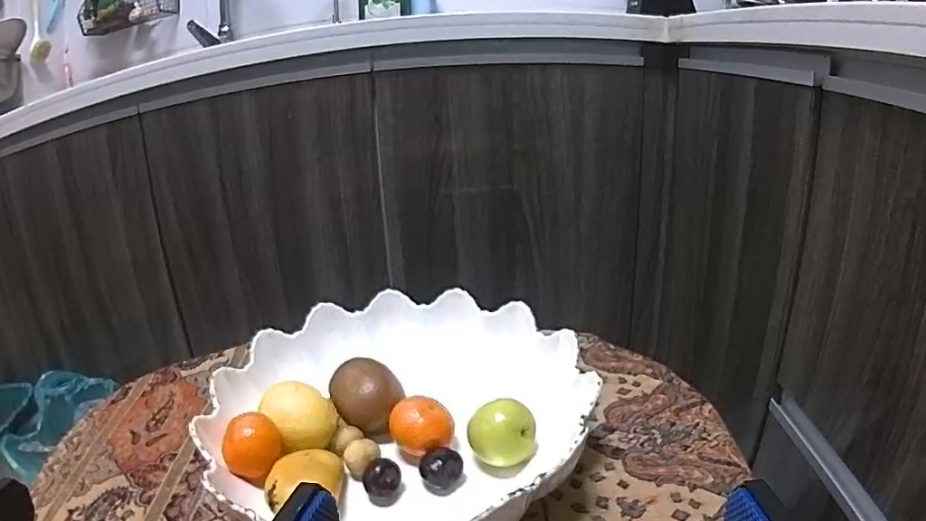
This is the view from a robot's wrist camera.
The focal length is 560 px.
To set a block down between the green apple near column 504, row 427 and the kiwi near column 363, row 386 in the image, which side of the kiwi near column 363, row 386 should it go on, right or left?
Right.

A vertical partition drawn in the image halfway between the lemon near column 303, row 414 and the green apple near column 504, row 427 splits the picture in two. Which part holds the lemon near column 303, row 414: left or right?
Left.

